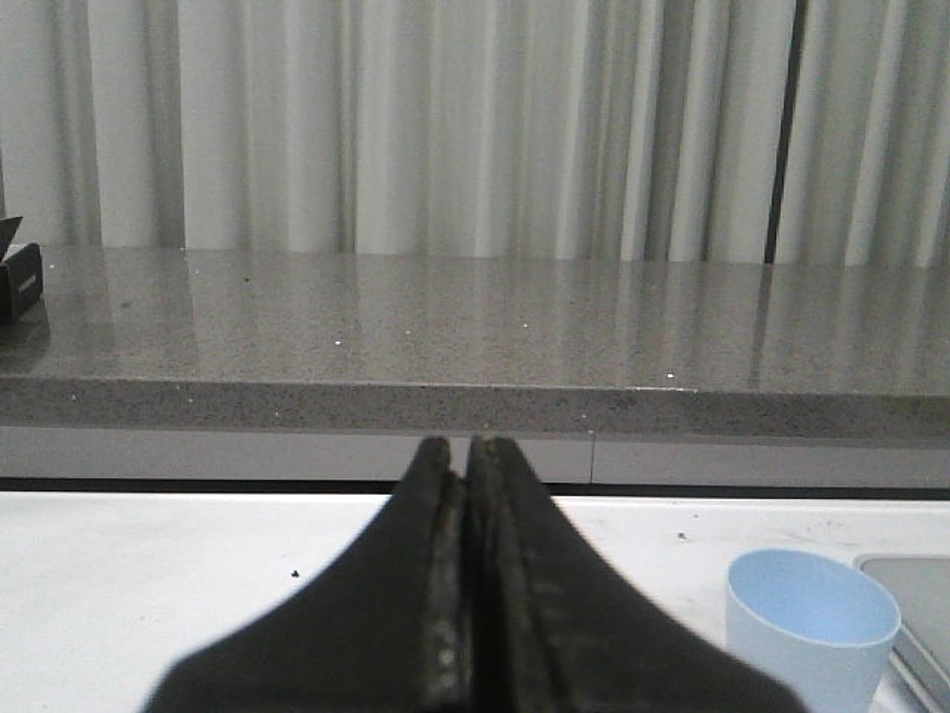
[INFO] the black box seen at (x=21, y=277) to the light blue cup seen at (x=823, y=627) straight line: 777 millimeters
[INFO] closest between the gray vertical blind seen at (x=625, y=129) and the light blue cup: the light blue cup
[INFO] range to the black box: 757 millimeters
